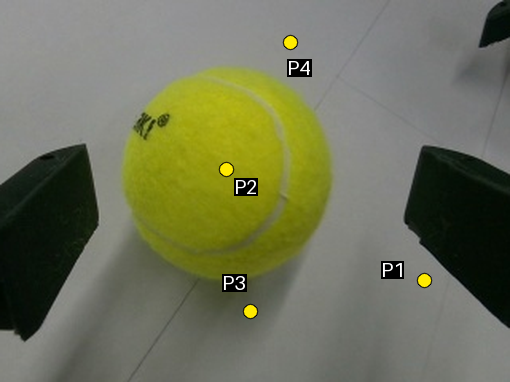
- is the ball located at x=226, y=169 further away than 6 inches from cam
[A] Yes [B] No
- B
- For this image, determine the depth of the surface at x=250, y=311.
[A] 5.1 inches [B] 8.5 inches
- A
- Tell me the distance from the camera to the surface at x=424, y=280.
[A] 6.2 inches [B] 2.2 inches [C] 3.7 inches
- A
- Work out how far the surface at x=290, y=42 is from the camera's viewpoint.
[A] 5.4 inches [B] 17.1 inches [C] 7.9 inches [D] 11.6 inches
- C
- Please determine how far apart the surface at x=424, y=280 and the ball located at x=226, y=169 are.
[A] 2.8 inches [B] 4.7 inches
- B
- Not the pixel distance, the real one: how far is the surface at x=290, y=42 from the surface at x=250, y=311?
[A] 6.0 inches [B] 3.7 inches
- A
